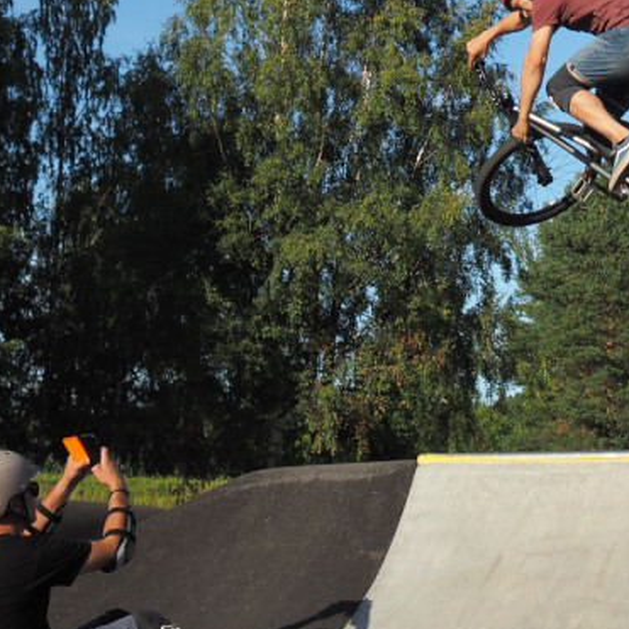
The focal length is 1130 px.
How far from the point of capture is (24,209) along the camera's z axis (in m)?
27.3

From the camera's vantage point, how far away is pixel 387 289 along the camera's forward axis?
71.9 ft

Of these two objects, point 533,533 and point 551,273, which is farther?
point 551,273

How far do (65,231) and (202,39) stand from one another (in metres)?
7.11

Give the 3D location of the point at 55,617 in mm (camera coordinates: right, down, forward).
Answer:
(-1658, 1939, 7392)

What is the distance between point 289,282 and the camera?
74.8 feet

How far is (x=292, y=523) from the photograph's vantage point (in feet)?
26.2

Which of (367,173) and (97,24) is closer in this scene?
(367,173)

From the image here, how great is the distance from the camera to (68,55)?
1123 inches

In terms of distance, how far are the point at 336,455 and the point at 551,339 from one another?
1751cm

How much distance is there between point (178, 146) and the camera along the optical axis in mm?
24387

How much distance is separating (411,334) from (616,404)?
1873cm

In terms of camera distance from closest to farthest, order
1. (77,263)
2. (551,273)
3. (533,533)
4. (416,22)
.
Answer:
(533,533) < (416,22) < (77,263) < (551,273)

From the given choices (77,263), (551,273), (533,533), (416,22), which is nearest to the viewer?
(533,533)

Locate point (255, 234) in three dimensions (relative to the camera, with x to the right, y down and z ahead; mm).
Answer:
(-1235, -1664, 23459)

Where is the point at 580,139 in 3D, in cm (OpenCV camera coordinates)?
(154, -101, 643)

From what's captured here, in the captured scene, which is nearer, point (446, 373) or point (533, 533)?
point (533, 533)

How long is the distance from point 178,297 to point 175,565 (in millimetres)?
15602

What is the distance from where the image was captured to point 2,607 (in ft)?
15.3

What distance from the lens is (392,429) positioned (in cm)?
2513

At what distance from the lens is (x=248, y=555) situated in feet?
25.3

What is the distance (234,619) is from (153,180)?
18.1 m

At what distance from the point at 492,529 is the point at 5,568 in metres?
3.63
